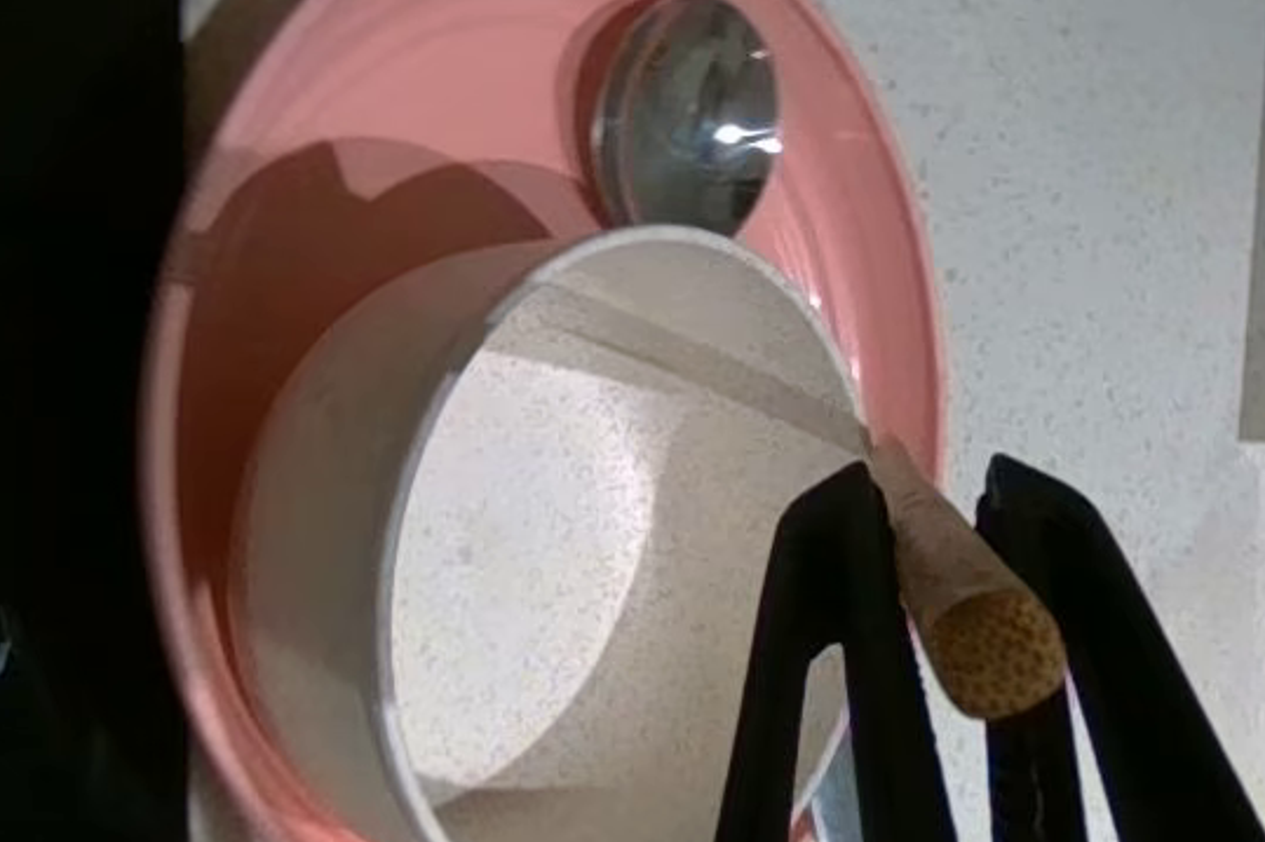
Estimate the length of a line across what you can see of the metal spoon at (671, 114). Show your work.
Physical size ≈ 3.9 cm
Edge pixels: (580, 114), (778, 114)
Size in the image = 778 − 580 = 198 px
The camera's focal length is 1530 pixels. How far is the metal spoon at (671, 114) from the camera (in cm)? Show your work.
Depth = focal length × physical size ÷ size in the image = 1530 × 3.9 ÷ 198 = 30.1 cm
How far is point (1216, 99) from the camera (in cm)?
50.9
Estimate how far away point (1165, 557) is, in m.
0.518
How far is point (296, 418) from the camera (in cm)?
23.1
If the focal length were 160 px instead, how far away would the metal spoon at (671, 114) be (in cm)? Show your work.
Depth = focal length × physical size ÷ size in the image = 160 × 3.9 ÷ 198 = 3.2 cm
